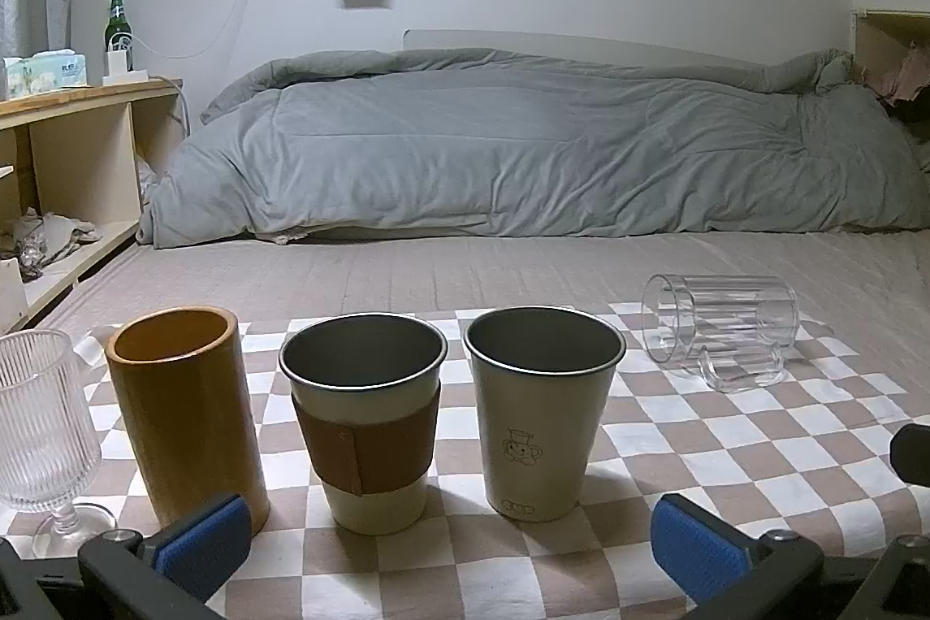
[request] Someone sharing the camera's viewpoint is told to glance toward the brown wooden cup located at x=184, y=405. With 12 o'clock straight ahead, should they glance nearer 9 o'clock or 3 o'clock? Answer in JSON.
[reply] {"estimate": "9 o'clock"}
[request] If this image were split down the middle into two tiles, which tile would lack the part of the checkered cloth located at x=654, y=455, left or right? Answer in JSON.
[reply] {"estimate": "left"}
